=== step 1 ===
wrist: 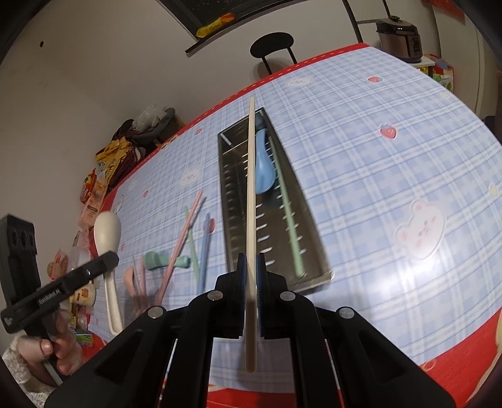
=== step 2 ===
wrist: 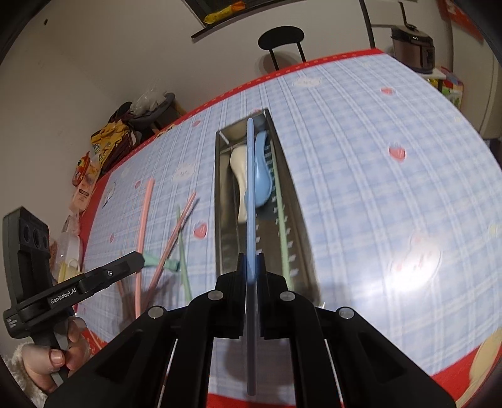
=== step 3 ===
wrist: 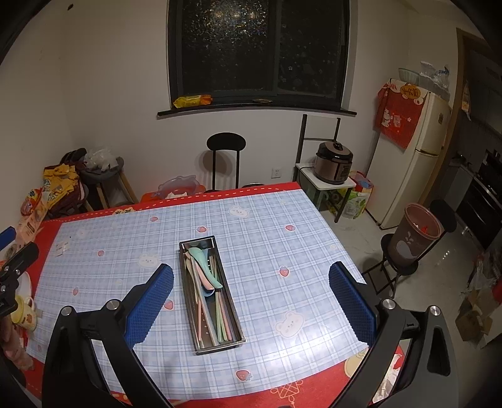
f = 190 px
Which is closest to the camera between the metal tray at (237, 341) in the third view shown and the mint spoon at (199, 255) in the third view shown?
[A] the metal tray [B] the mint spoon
A
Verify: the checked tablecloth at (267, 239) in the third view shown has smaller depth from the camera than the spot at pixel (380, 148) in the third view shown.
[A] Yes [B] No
A
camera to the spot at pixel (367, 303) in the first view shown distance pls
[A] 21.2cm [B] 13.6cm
B
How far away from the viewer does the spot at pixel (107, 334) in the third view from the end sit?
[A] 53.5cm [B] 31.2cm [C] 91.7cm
B
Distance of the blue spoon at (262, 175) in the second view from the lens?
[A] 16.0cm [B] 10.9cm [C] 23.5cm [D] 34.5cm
C
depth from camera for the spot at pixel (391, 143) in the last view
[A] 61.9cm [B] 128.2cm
B
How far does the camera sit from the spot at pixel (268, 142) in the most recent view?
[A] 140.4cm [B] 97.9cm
A
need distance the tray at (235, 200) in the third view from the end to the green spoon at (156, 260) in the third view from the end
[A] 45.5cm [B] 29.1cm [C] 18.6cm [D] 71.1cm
C
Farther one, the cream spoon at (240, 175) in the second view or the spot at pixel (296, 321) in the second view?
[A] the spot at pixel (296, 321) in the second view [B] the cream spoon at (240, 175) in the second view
B
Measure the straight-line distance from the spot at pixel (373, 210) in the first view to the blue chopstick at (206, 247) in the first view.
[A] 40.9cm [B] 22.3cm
B
